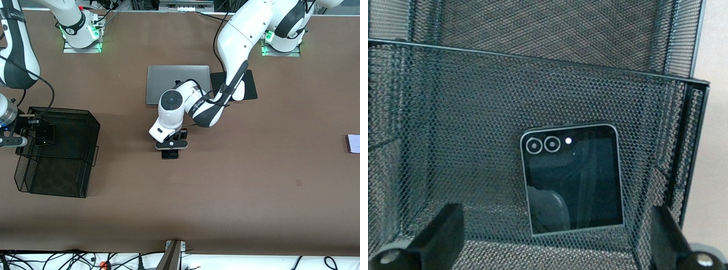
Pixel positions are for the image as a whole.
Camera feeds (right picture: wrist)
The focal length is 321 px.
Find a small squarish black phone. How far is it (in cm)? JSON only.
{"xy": [573, 179], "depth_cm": 23.6}
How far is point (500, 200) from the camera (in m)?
0.365
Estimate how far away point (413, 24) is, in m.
0.288
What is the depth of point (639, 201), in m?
0.332
